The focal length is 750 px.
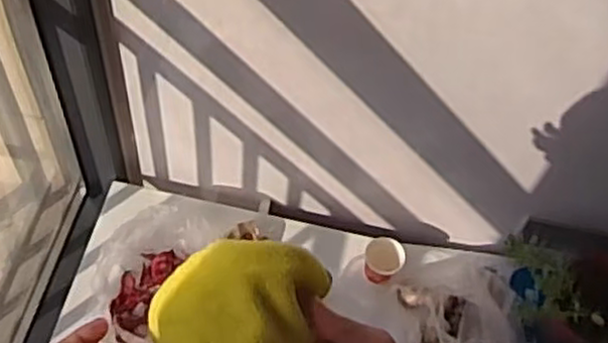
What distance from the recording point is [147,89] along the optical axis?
1233 millimetres

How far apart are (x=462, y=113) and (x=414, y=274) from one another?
0.32m

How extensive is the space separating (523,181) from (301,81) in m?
0.41

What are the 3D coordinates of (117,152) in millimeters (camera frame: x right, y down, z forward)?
(-350, -34, 1383)

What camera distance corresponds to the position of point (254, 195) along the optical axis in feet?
4.64

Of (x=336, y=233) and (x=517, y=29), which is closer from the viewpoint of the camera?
(x=517, y=29)

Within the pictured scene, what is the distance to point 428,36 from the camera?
1.03 metres

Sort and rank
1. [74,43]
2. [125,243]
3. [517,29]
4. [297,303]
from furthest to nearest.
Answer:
1. [125,243]
2. [74,43]
3. [517,29]
4. [297,303]

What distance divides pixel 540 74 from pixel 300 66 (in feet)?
1.12

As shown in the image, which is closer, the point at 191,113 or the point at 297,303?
the point at 297,303

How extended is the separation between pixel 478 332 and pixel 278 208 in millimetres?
451

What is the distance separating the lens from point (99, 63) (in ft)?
3.85

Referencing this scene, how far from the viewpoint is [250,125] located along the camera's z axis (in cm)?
128.8

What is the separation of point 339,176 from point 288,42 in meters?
0.34

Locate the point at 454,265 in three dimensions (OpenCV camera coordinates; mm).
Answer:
(268, 169, 1344)

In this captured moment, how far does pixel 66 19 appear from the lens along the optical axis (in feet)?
3.48

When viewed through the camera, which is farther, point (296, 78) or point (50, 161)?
point (50, 161)

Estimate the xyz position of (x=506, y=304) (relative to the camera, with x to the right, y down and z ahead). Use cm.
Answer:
(33.3, 21.8, 123.8)

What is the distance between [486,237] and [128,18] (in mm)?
748

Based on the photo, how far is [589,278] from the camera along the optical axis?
125.3 centimetres

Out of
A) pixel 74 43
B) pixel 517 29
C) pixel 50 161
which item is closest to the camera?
pixel 517 29

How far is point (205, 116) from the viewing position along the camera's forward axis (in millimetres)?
1263

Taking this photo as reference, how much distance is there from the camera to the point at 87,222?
4.554 ft
